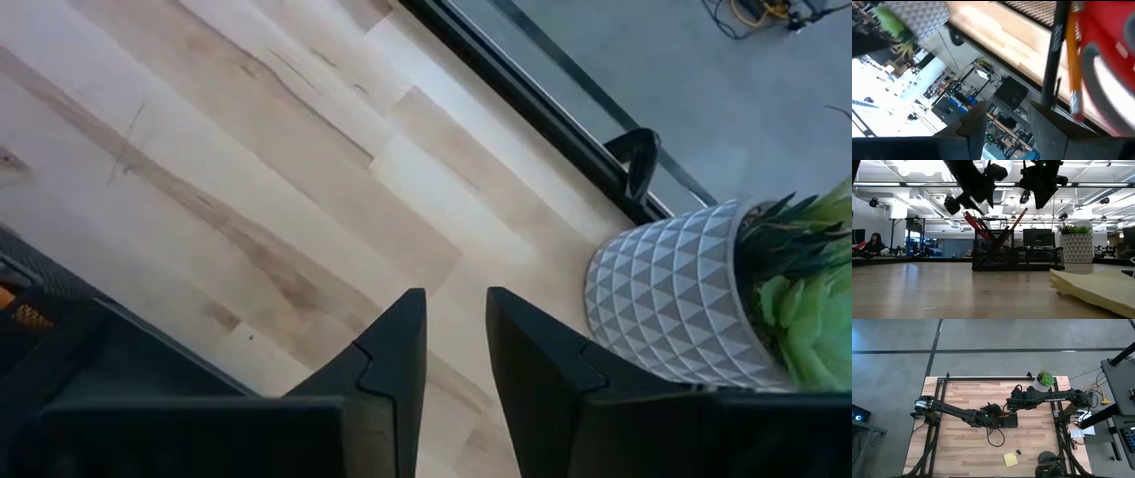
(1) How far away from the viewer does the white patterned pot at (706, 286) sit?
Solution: about 27.1 centimetres
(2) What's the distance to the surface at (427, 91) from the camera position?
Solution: about 35.5 centimetres
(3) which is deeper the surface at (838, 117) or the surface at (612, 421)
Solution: the surface at (838, 117)
